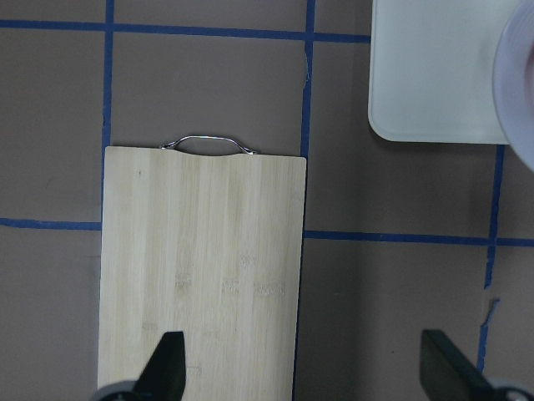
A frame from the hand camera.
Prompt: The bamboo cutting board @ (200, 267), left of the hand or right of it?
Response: left

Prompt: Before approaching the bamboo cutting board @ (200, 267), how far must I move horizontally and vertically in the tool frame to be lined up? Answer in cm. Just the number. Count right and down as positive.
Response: -9.9, 5.9

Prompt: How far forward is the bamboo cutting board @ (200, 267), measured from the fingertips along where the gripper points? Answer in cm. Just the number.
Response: 30.9

